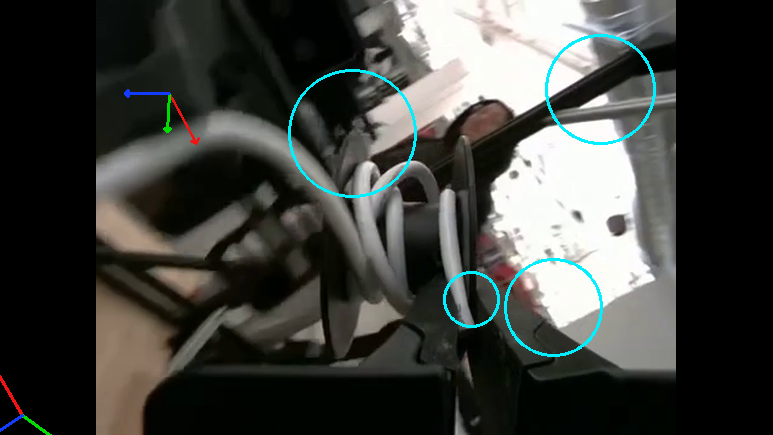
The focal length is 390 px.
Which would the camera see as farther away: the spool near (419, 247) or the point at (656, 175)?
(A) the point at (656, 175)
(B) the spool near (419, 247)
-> (A) the point at (656, 175)
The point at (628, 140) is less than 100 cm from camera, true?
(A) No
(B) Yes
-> (A) No
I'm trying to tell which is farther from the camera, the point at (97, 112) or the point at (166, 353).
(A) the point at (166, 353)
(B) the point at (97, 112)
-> (A) the point at (166, 353)
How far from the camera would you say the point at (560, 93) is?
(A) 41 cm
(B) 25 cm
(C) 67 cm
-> (C) 67 cm
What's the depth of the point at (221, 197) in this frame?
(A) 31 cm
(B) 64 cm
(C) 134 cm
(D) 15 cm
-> (D) 15 cm
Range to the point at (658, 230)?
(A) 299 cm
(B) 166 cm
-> (A) 299 cm
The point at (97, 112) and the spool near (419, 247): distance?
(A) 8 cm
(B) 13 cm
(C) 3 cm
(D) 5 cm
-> (A) 8 cm
